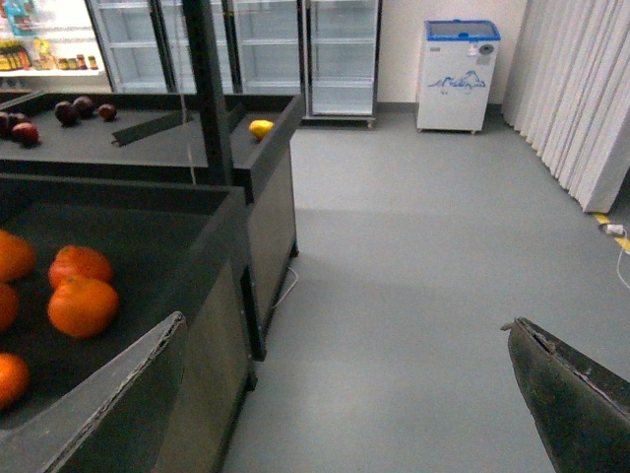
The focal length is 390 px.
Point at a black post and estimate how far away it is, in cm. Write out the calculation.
Location: (202, 90)
Opposite edges: (197, 94), (222, 90)
Span in pixels = √((222 − 197)² + (94 − 90)²) = 25 px
Real span ≈ 5.4 cm
Distance from the camera = focal length × real span / span in pixels = 390 × 5.4 / 25 = 84.2 cm
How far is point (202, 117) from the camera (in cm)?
86.4
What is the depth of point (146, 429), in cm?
8.0
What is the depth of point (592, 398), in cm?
7.3
